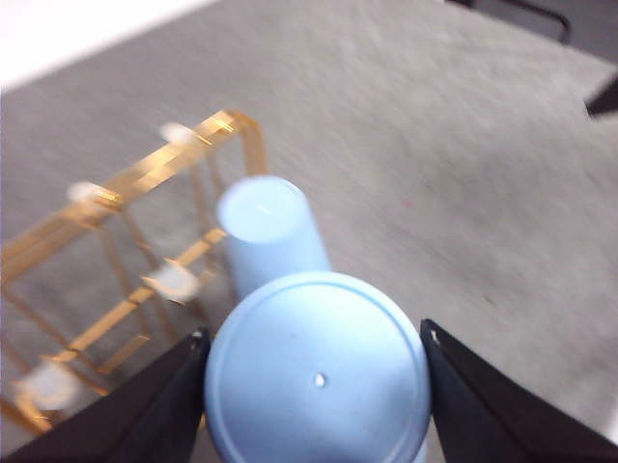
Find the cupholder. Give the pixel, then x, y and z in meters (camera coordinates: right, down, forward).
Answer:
(126, 183), at (-0.111, -0.028, 0.256)

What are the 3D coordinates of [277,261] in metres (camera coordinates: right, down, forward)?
(-0.025, 0.020, 0.288)

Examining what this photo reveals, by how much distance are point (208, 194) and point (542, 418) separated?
455mm

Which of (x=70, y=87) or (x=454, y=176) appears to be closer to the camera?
(x=454, y=176)

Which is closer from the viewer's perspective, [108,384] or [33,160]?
[108,384]

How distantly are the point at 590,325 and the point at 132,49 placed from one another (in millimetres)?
700

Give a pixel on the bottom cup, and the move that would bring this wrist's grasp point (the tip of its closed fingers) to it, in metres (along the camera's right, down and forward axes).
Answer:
(270, 226), offset (-0.030, -0.033, 0.158)

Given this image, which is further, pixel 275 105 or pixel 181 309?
pixel 275 105

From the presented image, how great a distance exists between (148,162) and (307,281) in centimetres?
19.3

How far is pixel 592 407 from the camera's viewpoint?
14.05 inches

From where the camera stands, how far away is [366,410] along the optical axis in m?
0.10

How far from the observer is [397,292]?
421 millimetres

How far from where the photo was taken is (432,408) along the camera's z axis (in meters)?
0.11

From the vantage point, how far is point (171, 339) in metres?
0.38

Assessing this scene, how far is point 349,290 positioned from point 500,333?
1.096 ft

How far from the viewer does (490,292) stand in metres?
0.42

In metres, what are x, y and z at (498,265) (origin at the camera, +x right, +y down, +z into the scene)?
(0.185, 0.034, 0.446)

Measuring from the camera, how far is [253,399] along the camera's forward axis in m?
0.10

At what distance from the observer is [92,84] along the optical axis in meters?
0.62
